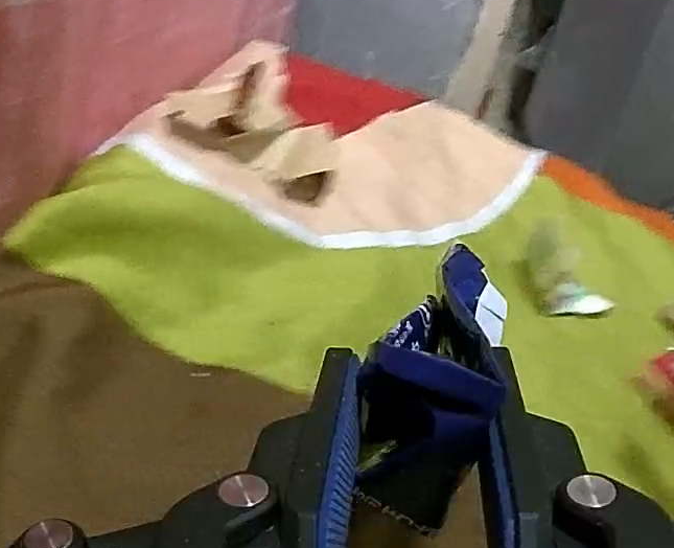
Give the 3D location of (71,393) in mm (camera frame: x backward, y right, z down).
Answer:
(-139, -62, 29)

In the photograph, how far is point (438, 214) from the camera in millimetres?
284

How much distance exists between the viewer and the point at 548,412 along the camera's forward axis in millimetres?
212

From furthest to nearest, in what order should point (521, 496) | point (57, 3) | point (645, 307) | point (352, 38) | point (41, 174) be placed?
point (352, 38) → point (645, 307) → point (41, 174) → point (57, 3) → point (521, 496)

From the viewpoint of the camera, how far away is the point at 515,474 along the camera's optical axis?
8.3 centimetres

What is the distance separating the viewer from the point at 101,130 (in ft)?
0.714

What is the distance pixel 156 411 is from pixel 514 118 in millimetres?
1658

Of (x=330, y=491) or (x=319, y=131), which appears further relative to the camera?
(x=319, y=131)

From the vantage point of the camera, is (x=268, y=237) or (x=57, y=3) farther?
(x=268, y=237)

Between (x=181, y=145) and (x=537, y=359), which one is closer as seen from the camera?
(x=181, y=145)

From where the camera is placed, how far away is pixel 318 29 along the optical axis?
2.273ft

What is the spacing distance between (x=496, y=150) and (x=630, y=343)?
0.145 metres

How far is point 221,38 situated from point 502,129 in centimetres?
144.6

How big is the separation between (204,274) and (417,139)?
0.172 m

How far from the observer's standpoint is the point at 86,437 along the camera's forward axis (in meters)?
0.135

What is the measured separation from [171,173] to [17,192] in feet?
0.175

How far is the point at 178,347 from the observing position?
164mm

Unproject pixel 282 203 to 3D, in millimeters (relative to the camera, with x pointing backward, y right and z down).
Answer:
(-226, -19, -25)

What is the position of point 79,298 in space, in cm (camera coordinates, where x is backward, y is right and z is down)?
(-15.4, -6.5, 0.7)

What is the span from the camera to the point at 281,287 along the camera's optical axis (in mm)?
199

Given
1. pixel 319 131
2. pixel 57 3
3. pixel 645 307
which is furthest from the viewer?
pixel 645 307

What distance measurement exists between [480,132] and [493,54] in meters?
0.383

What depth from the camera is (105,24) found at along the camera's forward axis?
0.191 metres
